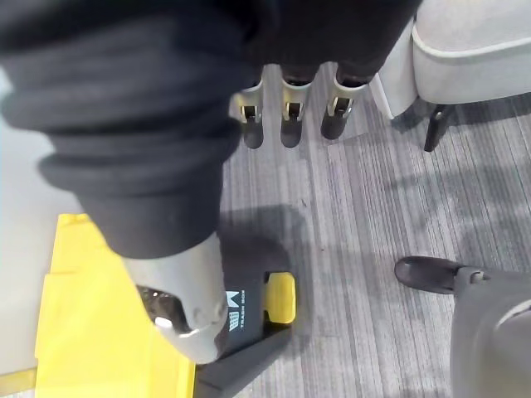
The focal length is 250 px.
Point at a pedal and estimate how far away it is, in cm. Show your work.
Position in the image: (283, 298)
Edge pixels: (280, 272), (280, 324)
Span in the image = 324 - 272 = 52 px
Actual span ≈ 12.3 cm
Distance from the camera = focal length * actual span / span in the image = 250 * 12.3 / 52 = 59.1 cm
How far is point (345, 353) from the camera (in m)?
0.57
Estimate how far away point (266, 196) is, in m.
0.75
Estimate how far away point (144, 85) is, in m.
0.04
